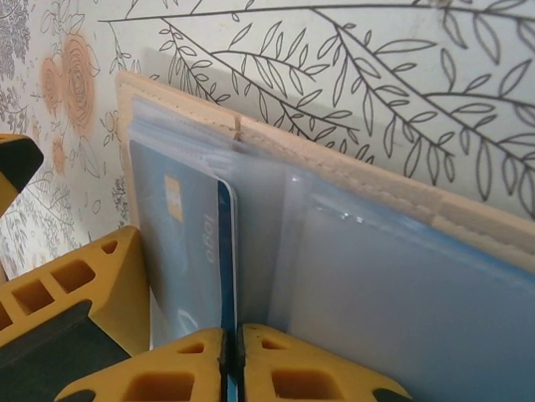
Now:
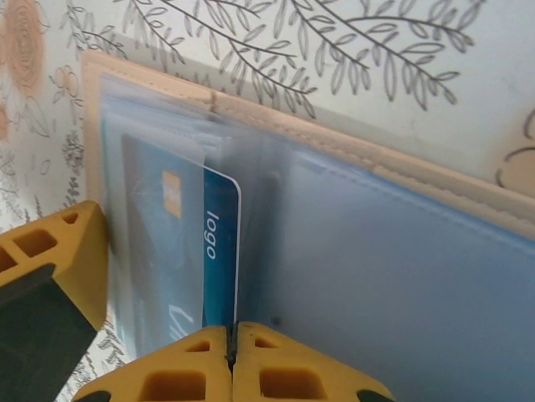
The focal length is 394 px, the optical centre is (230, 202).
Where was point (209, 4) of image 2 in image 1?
[258, 61]
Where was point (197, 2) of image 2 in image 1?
[245, 58]
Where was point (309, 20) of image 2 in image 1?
[376, 89]
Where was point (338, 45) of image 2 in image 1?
[413, 123]
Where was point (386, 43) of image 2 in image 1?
[479, 128]
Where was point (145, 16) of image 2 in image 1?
[191, 68]
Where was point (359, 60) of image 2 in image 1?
[441, 144]
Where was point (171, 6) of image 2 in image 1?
[217, 60]
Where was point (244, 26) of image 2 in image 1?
[297, 89]
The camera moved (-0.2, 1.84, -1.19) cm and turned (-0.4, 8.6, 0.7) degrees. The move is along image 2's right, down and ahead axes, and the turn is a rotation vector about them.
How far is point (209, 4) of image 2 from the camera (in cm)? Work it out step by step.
Same point in image 1: (258, 61)
Lens distortion: small
With the camera's turn undone = (258, 61) rotated by (0.4, -8.6, -0.7) degrees = (197, 58)
Shift in y = 58 - 4 = 54 px
Pixels from centre = 58 - 202 = -144 px
Depth = (focal length · move down - pixels from centre · move ahead) / shift = (394 · 1.84 - (-144) · (-1.19)) / 54 = (724.96 - 171.36) / 54 = 553.6 / 54 = 10.3 cm
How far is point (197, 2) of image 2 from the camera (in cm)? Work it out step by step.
Same point in image 1: (245, 58)
Lens distortion: small
With the camera's turn undone = (245, 58) rotated by (0.4, -8.6, -0.7) degrees = (184, 54)
Shift in y = 54 - 2 = 52 px
Pixels from centre = 54 - 202 = -148 px
Depth = (focal length · move down - pixels from centre · move ahead) / shift = (394 · 1.84 - (-148) · (-1.19)) / 52 = (724.96 - 176.12) / 52 = 548.84 / 52 = 10.6 cm
